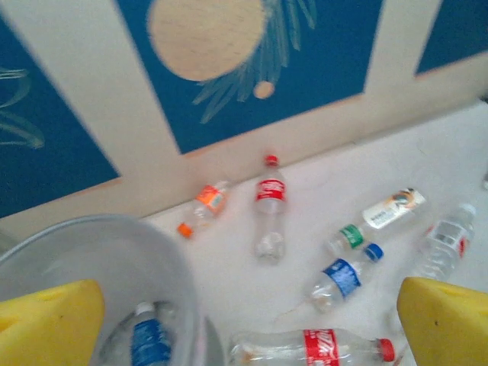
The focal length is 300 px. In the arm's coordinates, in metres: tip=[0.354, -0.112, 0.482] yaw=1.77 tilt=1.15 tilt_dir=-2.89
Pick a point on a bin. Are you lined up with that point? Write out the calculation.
Bin: pixel (91, 232)
Going straight down, the gripper lands: below the image
Gap right in the image ≈ -0.209 m
Gap up in the image ≈ 0.151 m
Image right, in the arm's axes = (cos(yaw), sin(yaw)) = (cos(1.77), sin(1.77)) = (-0.198, 0.980)
Image up, in the arm's axes = (-sin(yaw), cos(yaw)) = (-0.980, -0.198)
Move = gap right × image right + gap up × image up = -0.209 × (-0.198, 0.980) + 0.151 × (-0.980, -0.198) = (-0.107, -0.235) m
Goal = tip + move = (0.354, -0.112) + (-0.107, -0.235) = (0.247, -0.347) m
Length of the move = √((-0.107)² + (-0.235)²) = 0.258 m
Lined up (within 0.02 m)? 0.258 ≥ 0.02, so no
